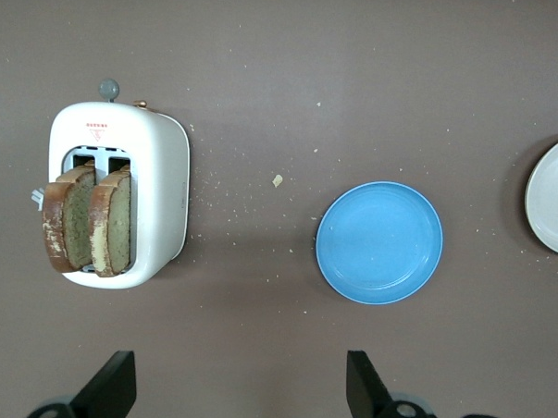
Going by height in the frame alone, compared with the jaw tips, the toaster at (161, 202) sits higher.
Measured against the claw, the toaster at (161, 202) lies left.
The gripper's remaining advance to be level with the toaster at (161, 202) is 27.5 centimetres.
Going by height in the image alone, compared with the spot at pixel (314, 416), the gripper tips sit higher.
